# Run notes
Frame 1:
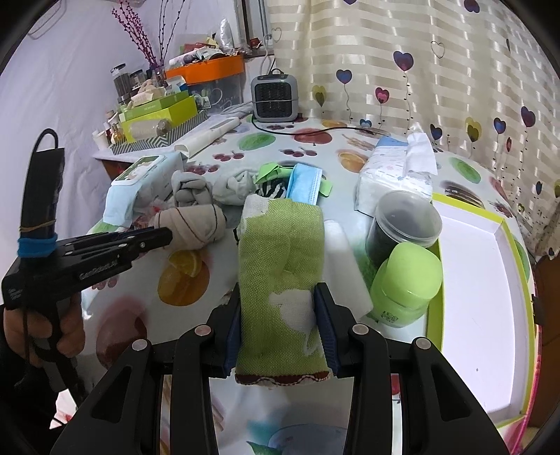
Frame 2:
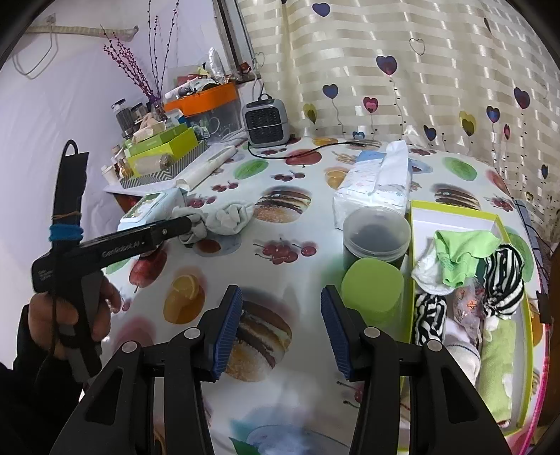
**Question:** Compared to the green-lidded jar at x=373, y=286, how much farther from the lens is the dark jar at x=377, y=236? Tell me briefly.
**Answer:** Just about 3.8 cm.

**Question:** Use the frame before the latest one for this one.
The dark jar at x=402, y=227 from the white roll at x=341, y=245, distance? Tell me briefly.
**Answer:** Approximately 5.8 cm.

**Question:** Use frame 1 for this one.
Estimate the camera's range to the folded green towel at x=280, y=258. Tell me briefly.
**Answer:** Roughly 11.2 cm from the viewpoint.

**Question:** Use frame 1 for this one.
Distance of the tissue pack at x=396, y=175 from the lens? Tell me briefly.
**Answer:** Estimated at 20.4 cm.

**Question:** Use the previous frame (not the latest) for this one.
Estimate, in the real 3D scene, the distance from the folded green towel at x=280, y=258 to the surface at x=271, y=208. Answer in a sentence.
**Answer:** It's about 3.1 cm.

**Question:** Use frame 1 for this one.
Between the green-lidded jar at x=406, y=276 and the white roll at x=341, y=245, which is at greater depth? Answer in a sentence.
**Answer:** The farther one is the white roll.

